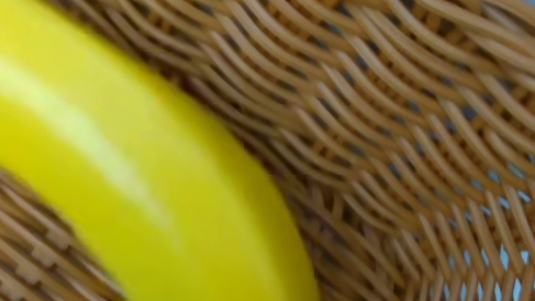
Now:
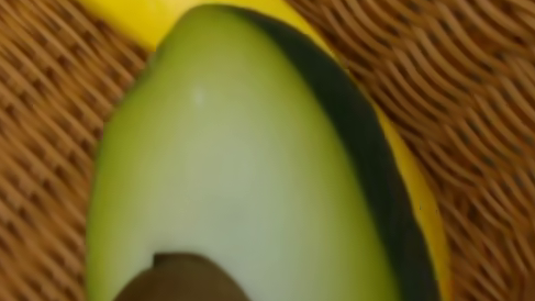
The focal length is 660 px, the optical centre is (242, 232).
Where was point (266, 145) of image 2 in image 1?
out of view
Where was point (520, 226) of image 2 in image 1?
[403, 224]
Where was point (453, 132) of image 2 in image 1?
[307, 116]
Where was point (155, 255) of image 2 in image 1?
out of view
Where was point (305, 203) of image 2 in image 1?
out of view
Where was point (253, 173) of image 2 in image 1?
out of view
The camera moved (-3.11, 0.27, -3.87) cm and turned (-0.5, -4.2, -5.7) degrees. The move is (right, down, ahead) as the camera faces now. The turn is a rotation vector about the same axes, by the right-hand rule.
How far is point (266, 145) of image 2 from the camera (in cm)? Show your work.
In image 1: out of view, so can't triangulate
Depth by eye ≈ 7.9 cm
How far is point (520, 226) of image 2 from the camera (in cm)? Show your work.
In image 1: (403, 224)
Lens distortion: small
Without the rotation = (403, 224) rotated by (0.5, 4.2, 5.7) degrees = (456, 237)
Disparity in x = 456 − 520 = -64 px
Pixels from centre = 456 − 242 = 214 px
Depth = (focal length × move right − pixels from centre × move ahead) / disparity = (660 × (-3.11) − 214 × (-3.87)) / (-64) = (-2052.6 − (-828.18)) / (-64) = -1224.42 / (-64) = 19.1 cm
